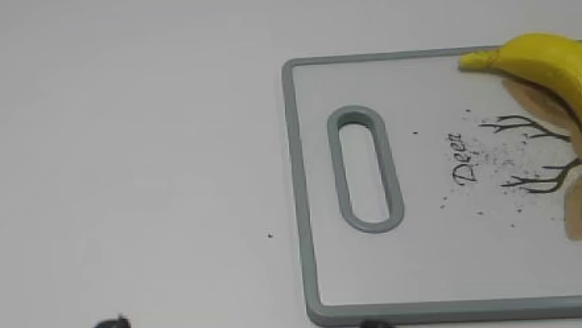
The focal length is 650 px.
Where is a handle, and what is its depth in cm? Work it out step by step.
Position in the image: (353, 114)
Edge pixels: (334, 176), (392, 162)
Size in pixels = sqrt((392 - 334)**2 + (176 - 162)**2) = 60 px
Real size ~ 3.9 cm
Depth = focal length * real size / size in pixels = 650 * 3.9 / 60 = 42.2 cm
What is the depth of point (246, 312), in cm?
37.7
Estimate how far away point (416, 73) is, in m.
0.486
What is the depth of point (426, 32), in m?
0.525
